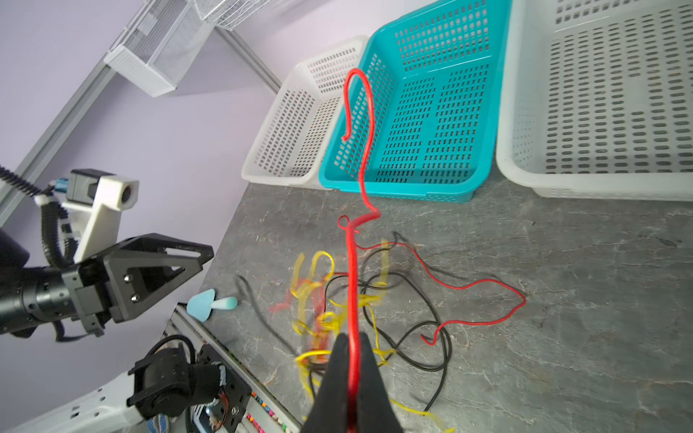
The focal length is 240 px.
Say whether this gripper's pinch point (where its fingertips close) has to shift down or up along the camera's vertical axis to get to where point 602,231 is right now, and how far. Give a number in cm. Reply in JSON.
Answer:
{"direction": "up", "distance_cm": 2.6}

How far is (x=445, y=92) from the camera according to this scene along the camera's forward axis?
0.47 m

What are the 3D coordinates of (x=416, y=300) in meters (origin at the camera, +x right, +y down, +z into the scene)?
(0.096, 0.126, 0.353)

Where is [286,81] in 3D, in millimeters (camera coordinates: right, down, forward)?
(-173, -323, 658)

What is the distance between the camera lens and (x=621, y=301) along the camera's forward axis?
0.806ft

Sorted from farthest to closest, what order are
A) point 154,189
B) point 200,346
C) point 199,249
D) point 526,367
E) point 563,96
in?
point 154,189 → point 200,346 → point 563,96 → point 199,249 → point 526,367

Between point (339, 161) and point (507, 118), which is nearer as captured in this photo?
point (507, 118)

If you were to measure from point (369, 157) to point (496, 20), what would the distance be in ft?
0.96

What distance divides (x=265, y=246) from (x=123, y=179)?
1.168 ft

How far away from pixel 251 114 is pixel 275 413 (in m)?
0.78

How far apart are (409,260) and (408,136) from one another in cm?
23.3

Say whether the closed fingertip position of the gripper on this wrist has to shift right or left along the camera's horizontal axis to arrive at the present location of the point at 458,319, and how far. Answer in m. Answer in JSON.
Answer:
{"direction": "right", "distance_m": 0.142}

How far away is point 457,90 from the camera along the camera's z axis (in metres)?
0.46

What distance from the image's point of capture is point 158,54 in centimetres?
49.1

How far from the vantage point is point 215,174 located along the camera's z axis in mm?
751

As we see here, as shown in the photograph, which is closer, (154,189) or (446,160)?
(446,160)

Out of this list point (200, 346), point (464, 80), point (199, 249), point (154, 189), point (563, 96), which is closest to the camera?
point (199, 249)

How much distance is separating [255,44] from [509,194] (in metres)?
0.81

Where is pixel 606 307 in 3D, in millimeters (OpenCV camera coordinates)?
(264, 96, 250)

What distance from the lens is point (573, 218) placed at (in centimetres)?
29.3

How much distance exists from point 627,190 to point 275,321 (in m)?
0.52

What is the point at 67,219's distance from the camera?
24.3cm

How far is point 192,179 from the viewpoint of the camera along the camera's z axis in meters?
0.70

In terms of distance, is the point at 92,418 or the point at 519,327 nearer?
the point at 519,327

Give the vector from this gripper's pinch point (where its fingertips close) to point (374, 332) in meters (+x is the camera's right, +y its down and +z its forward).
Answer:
(0.038, 0.127, 0.274)

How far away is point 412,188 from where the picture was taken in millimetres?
307

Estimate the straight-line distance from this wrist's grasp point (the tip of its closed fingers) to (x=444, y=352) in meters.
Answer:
0.28
